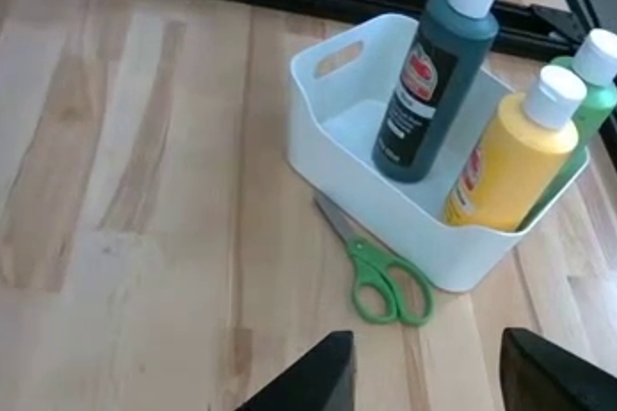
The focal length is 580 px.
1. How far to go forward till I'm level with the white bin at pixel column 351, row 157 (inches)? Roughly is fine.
Roughly 11 inches.
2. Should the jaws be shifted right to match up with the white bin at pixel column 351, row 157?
no
